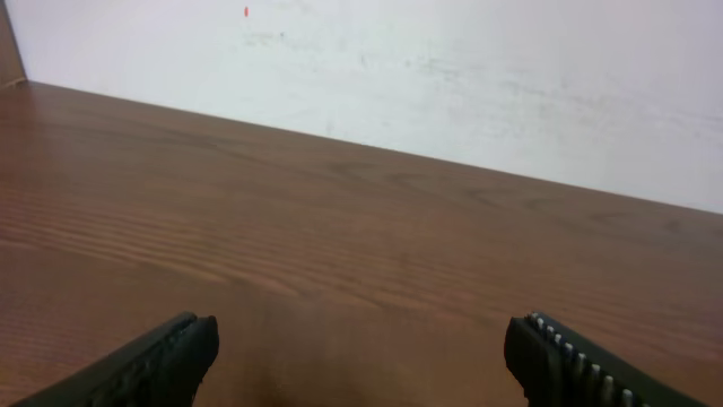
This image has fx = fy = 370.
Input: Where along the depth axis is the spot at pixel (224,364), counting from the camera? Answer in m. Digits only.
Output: 0.254
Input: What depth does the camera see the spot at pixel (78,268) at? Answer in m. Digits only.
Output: 0.299
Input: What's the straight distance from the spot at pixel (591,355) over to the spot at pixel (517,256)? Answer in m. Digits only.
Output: 0.391
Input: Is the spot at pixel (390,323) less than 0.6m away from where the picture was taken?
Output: yep
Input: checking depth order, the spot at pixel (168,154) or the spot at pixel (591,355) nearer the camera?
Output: spot at pixel (591,355)
